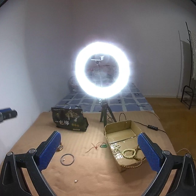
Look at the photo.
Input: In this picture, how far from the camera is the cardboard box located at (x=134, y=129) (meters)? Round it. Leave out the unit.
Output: 0.47
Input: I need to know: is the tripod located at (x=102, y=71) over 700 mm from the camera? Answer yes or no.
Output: no
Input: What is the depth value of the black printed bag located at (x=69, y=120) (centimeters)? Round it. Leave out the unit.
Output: 54
